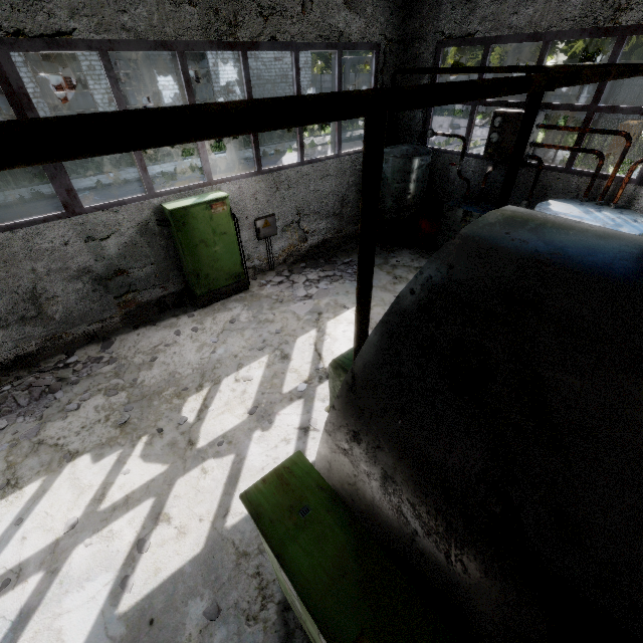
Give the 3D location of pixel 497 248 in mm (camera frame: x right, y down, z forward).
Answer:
(1172, -484, 2137)

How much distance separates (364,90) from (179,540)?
5083mm

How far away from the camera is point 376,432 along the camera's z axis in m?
2.07

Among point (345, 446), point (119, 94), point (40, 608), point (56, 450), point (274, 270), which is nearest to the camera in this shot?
point (345, 446)

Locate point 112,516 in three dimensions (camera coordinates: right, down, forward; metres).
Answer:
(-2.82, 2.63, 4.32)

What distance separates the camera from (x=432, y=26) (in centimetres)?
818

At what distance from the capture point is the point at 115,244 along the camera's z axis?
6602mm

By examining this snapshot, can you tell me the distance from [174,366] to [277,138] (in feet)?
87.3

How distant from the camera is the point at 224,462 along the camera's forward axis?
488 centimetres

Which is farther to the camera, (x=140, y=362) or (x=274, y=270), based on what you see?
(x=274, y=270)

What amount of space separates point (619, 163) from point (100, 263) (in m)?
10.7

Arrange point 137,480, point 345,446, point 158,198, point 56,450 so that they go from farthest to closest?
point 158,198 > point 56,450 > point 137,480 > point 345,446

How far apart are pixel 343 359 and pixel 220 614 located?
10.6 ft

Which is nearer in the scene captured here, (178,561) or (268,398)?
(178,561)

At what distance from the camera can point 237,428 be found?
534cm

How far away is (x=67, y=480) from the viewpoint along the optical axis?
4723 mm

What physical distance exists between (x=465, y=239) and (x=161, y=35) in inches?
263

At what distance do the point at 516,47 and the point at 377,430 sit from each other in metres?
48.3

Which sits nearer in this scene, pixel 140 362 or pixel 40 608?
pixel 40 608

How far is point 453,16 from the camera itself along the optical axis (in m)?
7.75

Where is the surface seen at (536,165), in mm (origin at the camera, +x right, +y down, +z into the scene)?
(5168, -3764, 7746)

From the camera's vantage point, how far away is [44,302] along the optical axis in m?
6.29

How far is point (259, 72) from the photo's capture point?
1120 inches
